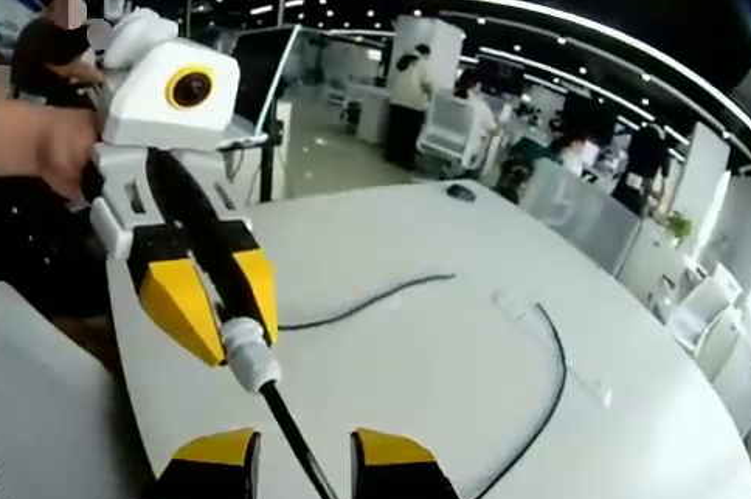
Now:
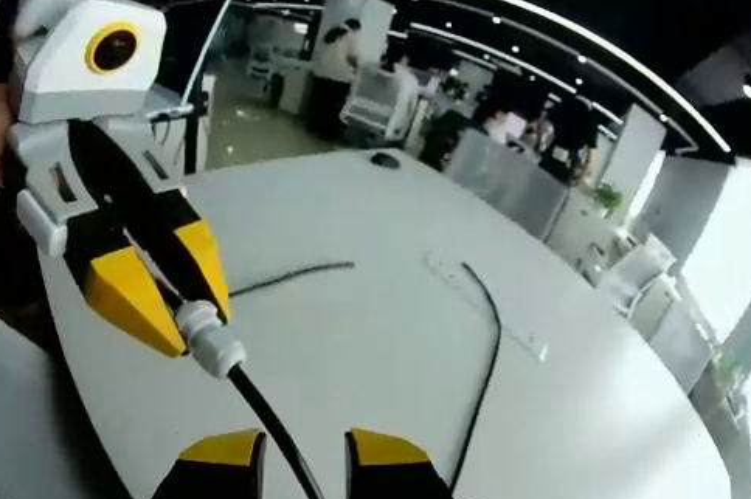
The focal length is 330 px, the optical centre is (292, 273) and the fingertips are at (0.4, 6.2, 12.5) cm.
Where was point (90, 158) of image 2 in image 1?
[164, 184]
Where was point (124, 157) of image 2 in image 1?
[196, 185]
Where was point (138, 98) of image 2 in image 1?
[212, 136]
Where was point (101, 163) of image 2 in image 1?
[174, 189]
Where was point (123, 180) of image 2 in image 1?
[192, 205]
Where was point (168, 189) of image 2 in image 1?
[233, 219]
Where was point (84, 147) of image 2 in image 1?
[160, 175]
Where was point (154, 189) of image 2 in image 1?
[220, 217]
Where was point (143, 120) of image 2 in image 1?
[215, 154]
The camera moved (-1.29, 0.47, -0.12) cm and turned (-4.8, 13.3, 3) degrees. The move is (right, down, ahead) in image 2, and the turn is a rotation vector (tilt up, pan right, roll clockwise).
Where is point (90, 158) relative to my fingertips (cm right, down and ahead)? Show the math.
Match in image 1: (164, 184)
Lens distortion: too large to triangulate
Depth by eye ~ 14.8 cm
Right of the camera ~ -11.1 cm
Down from the camera ~ -6.3 cm
From the fingertips = (right, down, depth) - fingertips = (-11.1, -6.3, 14.8) - (0.4, 6.2, 12.5) = (-11.5, -12.5, 2.3) cm
Between the fingers? no
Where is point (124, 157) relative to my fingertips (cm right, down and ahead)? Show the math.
Match in image 1: (196, 185)
Lens distortion: too large to triangulate
Depth by eye ~ 14.9 cm
Right of the camera ~ -8.8 cm
Down from the camera ~ -6.1 cm
From the fingertips = (right, down, depth) - fingertips = (-8.8, -6.1, 14.9) - (0.4, 6.2, 12.5) = (-9.2, -12.3, 2.4) cm
Between the fingers? no
